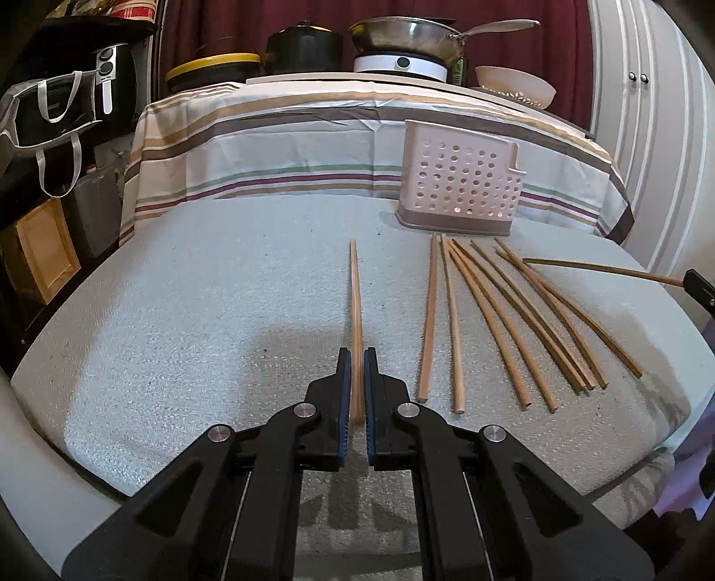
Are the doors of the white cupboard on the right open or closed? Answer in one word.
Closed
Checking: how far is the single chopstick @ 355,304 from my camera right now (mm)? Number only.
217
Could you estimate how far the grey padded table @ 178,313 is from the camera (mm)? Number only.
198
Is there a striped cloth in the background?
Yes, there is.
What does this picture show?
A black two-fingered gripper reaches over a pale grey surface with thin wooden sticks and a perforated pinkish basket on it, with cookware on a cloth-covered table behind.
